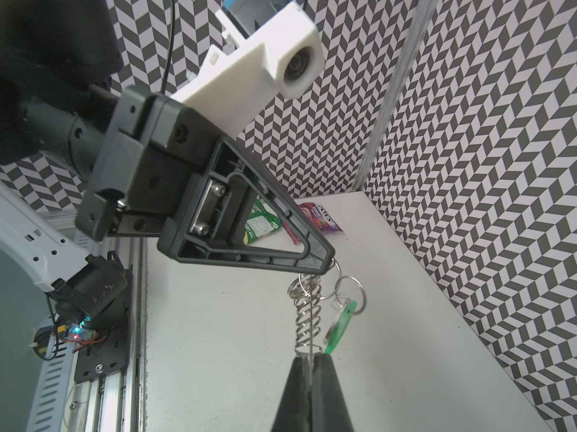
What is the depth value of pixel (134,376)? 41 cm
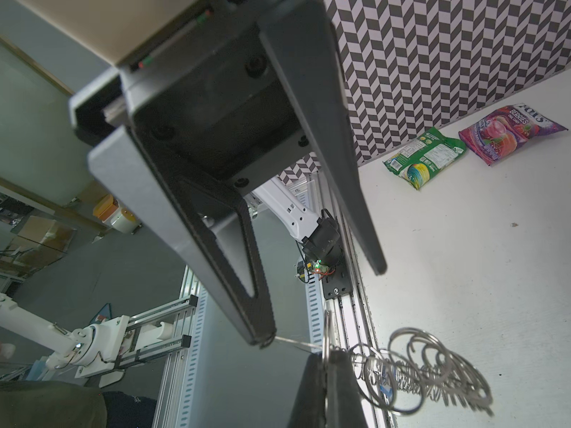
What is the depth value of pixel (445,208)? 50 cm
